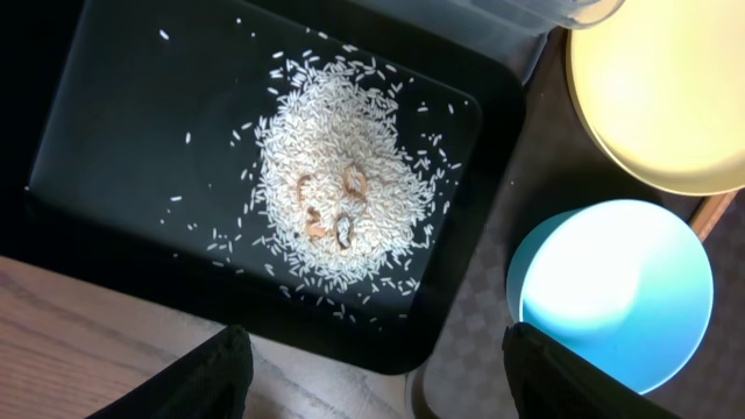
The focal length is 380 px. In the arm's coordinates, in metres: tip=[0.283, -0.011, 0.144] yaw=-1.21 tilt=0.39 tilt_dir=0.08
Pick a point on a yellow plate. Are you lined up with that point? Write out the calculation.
Yellow plate: pixel (655, 63)
Going straight down, the gripper lands at: (348, 246)
Error right in the picture ~ 0.205 m
Error up in the picture ~ 0.120 m
Picture right, in the arm's axes = (cos(yaw), sin(yaw)) = (cos(-1.21), sin(-1.21)) = (0.353, -0.936)
Picture up, in the arm's axes = (-sin(yaw), cos(yaw)) = (0.936, 0.353)
Move = error right * picture right + error up * picture up = 0.205 * (0.353, -0.936) + 0.120 * (0.936, 0.353) = (0.185, -0.150) m
Goal = tip + move = (0.283, -0.011) + (0.185, -0.150) = (0.468, -0.161) m
Length of the move = sqrt(0.185**2 + (-0.150)**2) = 0.238 m
Lined up (within 0.02 m)? 0.238 >= 0.02, so no
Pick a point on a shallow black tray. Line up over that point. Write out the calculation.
Shallow black tray: pixel (97, 251)
Going straight down, the gripper lands at: (348, 246)
Error right in the picture ~ -0.151 m
Error up in the picture ~ -0.004 m
Picture right, in the arm's axes = (cos(yaw), sin(yaw)) = (cos(-1.21), sin(-1.21)) = (0.353, -0.936)
Picture up, in the arm's axes = (-sin(yaw), cos(yaw)) = (0.936, 0.353)
Move = error right * picture right + error up * picture up = -0.151 * (0.353, -0.936) + (-0.004) * (0.936, 0.353) = (-0.057, 0.140) m
Goal = tip + move = (0.283, -0.011) + (-0.057, 0.140) = (0.226, 0.129) m
Length of the move = sqrt((-0.057)**2 + 0.140**2) = 0.151 m
Lined up already (within 0.02 m)? 0.151 >= 0.02, so no
